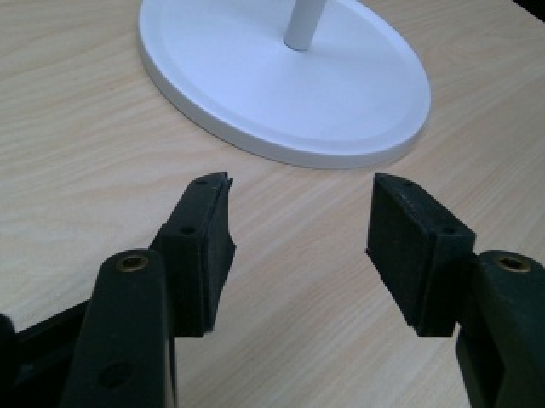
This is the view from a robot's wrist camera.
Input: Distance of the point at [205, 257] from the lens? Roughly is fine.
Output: Roughly 0.08 m.
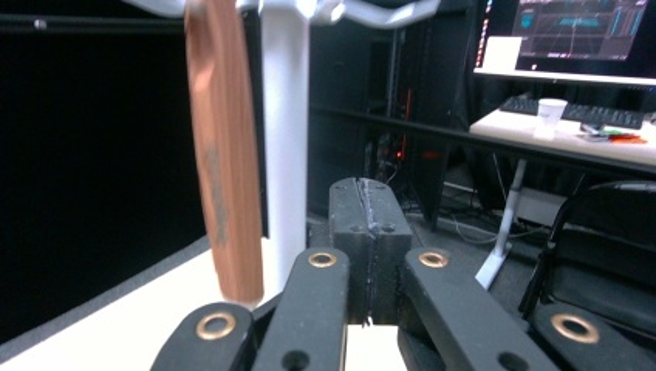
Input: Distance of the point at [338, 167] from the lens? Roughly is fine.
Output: Roughly 1.75 m.
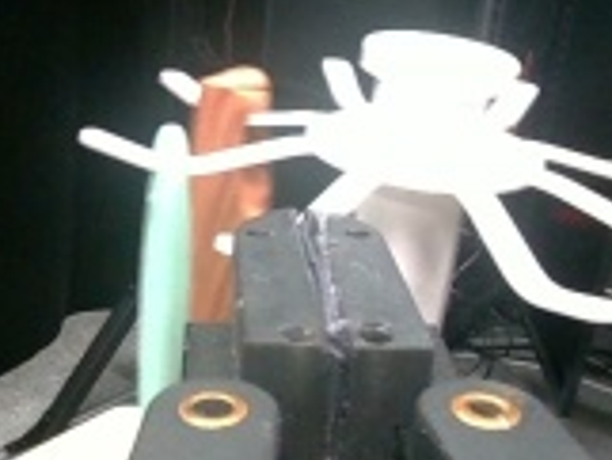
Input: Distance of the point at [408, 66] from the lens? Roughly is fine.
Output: Roughly 0.13 m.
